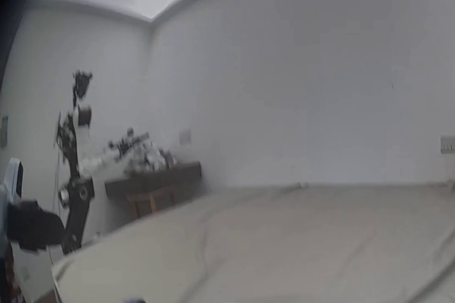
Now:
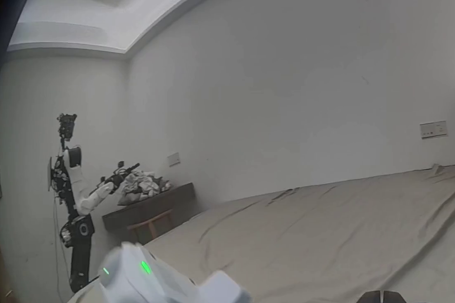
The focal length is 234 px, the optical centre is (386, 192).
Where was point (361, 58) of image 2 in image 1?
[390, 61]
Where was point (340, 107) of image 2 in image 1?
[361, 109]
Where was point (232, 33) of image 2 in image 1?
[261, 17]
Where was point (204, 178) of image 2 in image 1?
[212, 159]
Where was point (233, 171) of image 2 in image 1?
[242, 159]
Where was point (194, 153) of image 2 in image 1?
[205, 134]
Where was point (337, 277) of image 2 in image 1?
[344, 294]
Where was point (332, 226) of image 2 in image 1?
[340, 233]
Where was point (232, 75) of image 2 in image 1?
[256, 60]
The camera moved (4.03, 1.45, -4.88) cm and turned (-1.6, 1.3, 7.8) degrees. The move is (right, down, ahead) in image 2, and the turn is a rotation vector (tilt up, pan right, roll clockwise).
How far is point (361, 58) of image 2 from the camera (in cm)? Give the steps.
Same point in image 1: (390, 61)
Lens distortion: too large to triangulate
Depth by eye: about 136.5 cm
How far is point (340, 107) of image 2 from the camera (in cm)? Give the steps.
Same point in image 1: (361, 109)
Lens distortion: small
Without the rotation = (361, 109) rotated by (1.6, -1.3, -7.8) degrees = (344, 106)
Disparity in x = 344 - 340 = 4 px, too small to triangulate
Depth by eye: about 144.9 cm
